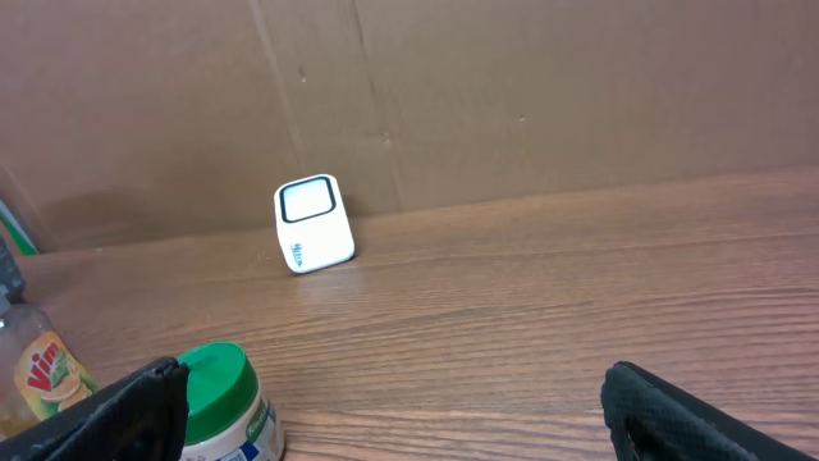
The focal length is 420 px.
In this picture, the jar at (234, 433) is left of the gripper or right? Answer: left
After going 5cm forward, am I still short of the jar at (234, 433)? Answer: yes
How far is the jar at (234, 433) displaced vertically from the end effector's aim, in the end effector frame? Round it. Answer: 15cm down
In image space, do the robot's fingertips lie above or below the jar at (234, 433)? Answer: above
